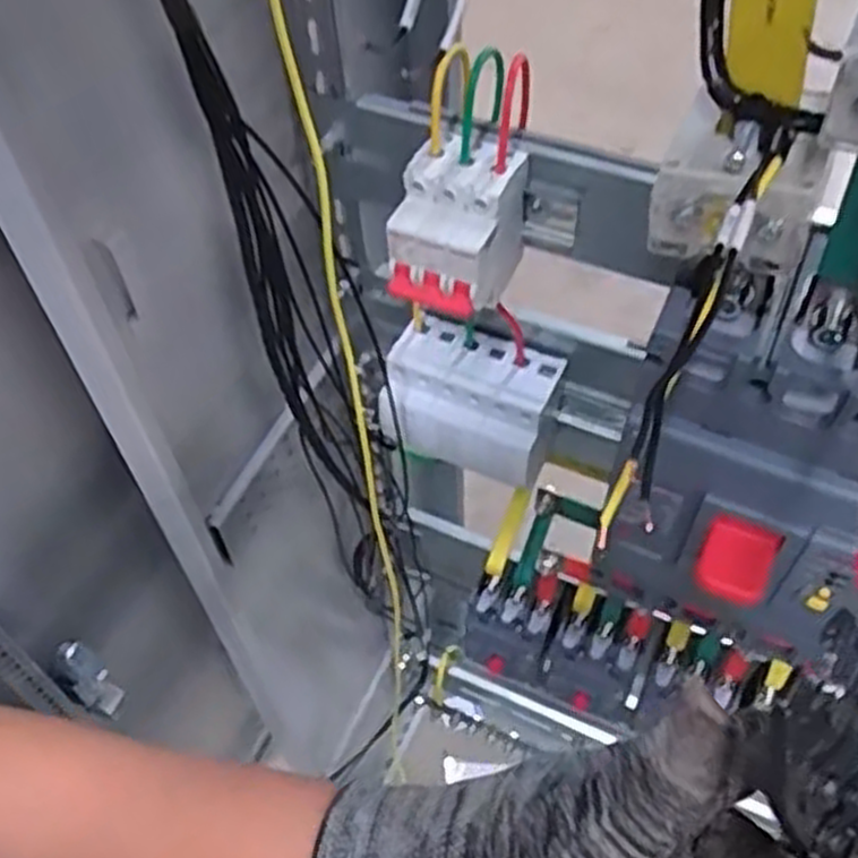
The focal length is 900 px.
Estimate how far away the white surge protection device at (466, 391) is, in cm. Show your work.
Edge pixels: (387, 373), (555, 426)
Physical span ≈ 12.0 cm
Span in pixels = √((555 − 387)² + (426 − 373)²) = 176 px
Depth = focal length × physical span ÷ span in pixels = 900 × 12.0 ÷ 176 = 61.4 cm
